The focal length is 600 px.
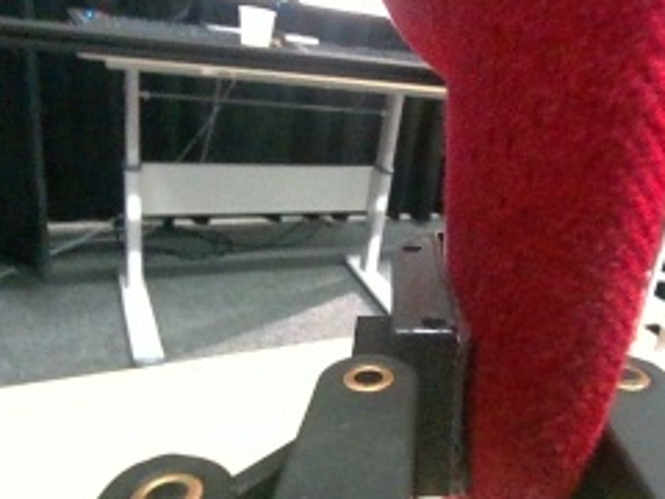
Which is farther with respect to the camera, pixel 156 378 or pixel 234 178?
pixel 234 178

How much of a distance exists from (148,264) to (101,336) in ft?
1.303

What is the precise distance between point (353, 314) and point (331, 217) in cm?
72.2

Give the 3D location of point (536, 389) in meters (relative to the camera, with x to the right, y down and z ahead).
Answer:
(0.023, 0.016, 0.066)

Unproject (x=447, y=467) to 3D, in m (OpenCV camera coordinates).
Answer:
(0.016, 0.029, 0.079)

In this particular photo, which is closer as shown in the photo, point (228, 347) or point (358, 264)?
point (228, 347)

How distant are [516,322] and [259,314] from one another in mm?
1656

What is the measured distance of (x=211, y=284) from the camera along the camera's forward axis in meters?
1.823

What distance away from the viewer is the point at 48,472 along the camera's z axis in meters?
0.410

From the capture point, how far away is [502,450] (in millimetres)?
72

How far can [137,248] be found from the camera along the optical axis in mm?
1624

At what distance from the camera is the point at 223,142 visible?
186.4 centimetres

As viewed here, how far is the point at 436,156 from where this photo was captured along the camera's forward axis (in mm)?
2354

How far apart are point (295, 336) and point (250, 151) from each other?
2.057 feet

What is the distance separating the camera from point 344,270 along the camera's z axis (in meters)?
2.024

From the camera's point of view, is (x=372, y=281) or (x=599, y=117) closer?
(x=599, y=117)

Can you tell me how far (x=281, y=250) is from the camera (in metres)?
2.097

